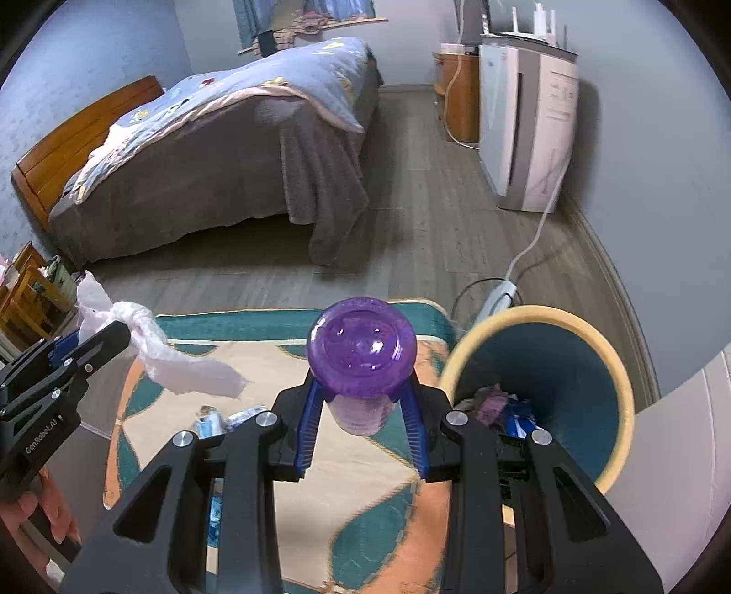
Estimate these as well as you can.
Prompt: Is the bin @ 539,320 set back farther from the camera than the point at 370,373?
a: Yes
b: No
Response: a

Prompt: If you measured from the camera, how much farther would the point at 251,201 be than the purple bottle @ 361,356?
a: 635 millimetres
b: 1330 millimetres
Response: a

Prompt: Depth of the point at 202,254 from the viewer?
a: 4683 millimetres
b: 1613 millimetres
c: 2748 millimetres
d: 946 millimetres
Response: d

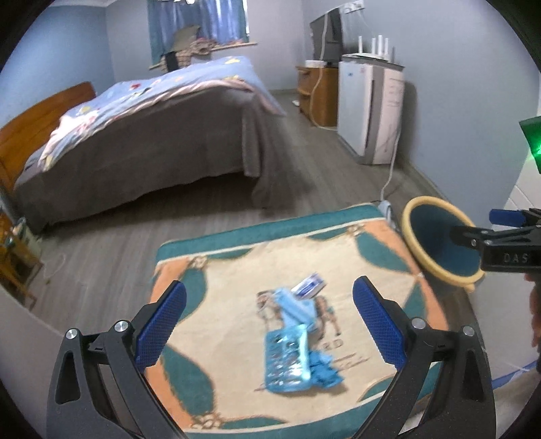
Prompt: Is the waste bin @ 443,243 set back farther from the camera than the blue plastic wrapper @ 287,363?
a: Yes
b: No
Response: a

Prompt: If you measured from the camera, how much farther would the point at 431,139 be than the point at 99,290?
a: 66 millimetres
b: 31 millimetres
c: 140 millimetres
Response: c

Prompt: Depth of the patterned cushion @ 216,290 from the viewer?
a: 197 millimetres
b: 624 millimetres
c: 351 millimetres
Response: c

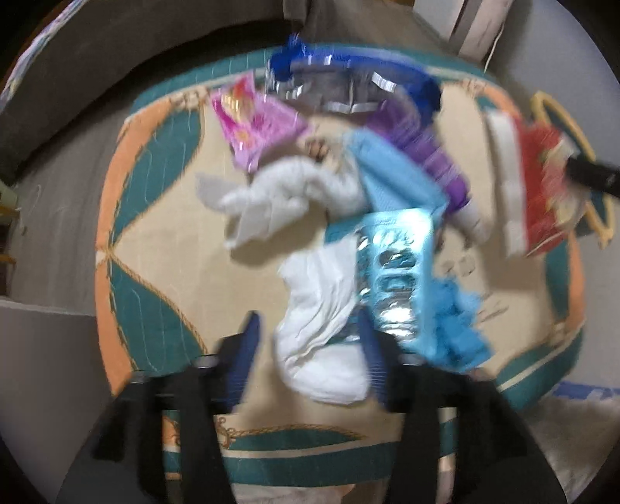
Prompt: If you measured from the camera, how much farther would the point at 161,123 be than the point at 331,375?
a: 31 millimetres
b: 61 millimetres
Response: b

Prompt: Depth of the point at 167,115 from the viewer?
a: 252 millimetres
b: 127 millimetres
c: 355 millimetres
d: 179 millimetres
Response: d

